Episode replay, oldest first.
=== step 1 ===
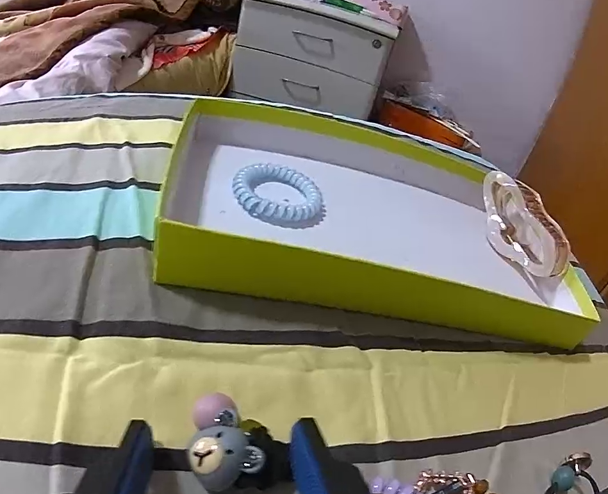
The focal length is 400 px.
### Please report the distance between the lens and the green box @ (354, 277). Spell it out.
One hundred sixty-seven millimetres

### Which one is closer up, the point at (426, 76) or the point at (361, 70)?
The point at (361, 70)

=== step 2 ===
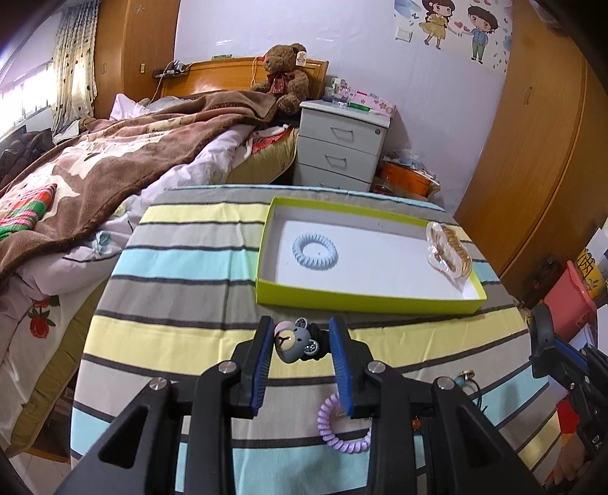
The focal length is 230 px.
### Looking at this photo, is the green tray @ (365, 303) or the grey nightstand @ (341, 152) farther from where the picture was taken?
The grey nightstand

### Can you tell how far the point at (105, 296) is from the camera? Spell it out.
One hundred ninety-two millimetres

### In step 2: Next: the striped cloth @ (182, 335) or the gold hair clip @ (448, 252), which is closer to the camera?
The striped cloth

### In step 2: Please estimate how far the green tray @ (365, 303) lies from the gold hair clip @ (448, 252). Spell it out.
One hundred sixty-two millimetres

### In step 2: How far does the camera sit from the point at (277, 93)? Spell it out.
Nine hundred seventy-eight millimetres

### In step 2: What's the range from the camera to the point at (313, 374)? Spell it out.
One hundred eighty-one millimetres

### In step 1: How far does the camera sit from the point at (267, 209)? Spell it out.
Two hundred twelve millimetres

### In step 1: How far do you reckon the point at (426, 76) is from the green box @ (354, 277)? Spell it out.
One thousand three hundred eighty-five millimetres

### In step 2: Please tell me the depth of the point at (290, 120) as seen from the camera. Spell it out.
One thousand fifteen millimetres

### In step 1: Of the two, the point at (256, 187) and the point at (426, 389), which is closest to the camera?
The point at (426, 389)

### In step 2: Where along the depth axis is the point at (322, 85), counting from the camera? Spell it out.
One thousand ninety-two millimetres

